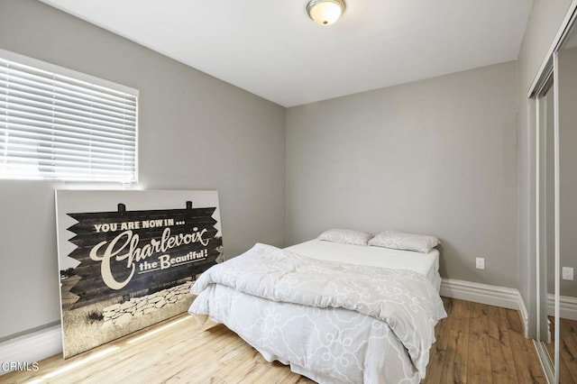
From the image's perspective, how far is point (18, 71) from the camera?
189 centimetres

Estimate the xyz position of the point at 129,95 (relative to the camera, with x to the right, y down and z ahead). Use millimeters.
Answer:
(-1407, -857, 2455)

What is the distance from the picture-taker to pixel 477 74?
297 cm

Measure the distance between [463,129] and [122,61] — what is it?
345 centimetres

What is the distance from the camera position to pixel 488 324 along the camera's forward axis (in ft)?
7.97

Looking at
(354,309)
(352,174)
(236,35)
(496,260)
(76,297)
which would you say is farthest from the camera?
(352,174)

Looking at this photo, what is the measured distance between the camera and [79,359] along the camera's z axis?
6.37 ft

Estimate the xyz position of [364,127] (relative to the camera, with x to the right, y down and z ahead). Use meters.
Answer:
(1.01, -0.85, 3.67)

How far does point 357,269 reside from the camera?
216cm

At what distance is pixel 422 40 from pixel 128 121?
2700mm

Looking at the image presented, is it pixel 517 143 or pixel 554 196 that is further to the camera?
pixel 517 143

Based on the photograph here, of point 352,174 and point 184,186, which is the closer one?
point 184,186

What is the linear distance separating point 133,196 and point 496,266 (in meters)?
3.60

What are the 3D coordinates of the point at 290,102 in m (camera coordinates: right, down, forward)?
(0.03, -1.33, 4.13)

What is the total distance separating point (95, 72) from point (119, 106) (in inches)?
11.7

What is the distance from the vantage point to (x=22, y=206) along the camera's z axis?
1.88 m

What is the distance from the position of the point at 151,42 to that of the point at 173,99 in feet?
1.69

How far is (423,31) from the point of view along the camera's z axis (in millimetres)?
2311

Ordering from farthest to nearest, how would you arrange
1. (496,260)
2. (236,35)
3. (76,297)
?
(496,260) > (236,35) > (76,297)

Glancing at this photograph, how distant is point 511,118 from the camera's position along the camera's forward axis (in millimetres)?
2803

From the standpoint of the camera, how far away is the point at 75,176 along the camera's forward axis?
2.16m

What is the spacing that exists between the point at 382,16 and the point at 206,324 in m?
2.91

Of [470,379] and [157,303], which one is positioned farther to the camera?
[157,303]
